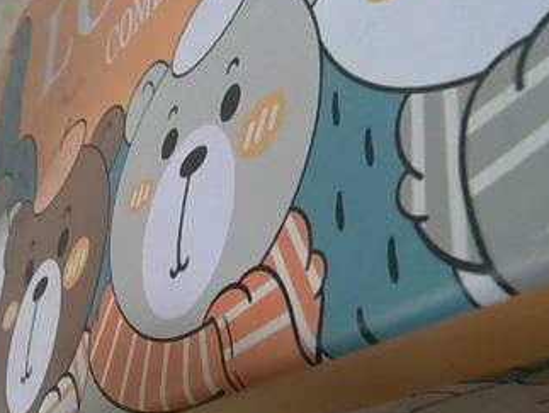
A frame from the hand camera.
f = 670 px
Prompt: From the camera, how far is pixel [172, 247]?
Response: Roughly 3.0 in.

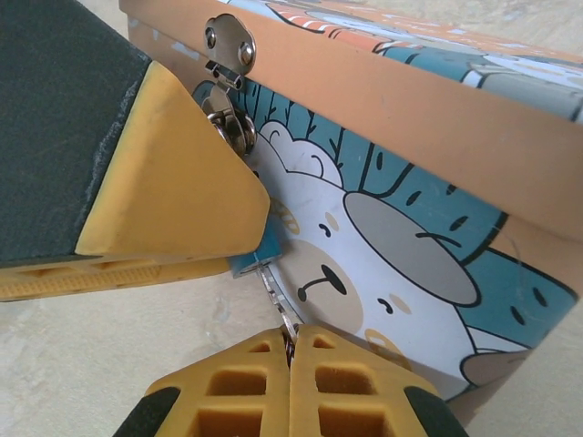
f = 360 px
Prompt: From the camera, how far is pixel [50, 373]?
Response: Roughly 7.4 in.

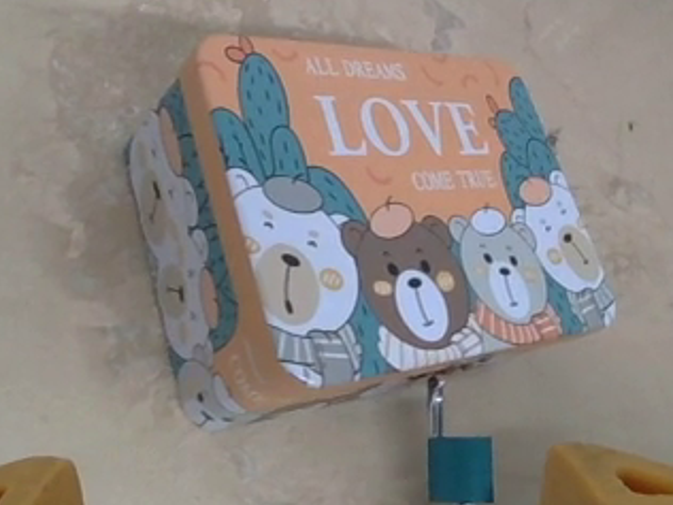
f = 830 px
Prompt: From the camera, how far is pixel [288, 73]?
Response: Roughly 11.9 in.

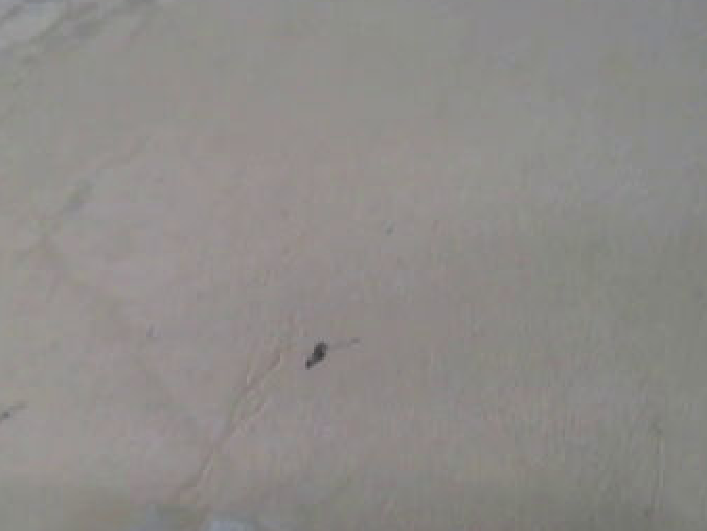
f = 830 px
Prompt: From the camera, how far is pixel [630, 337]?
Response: Roughly 8.6 in.

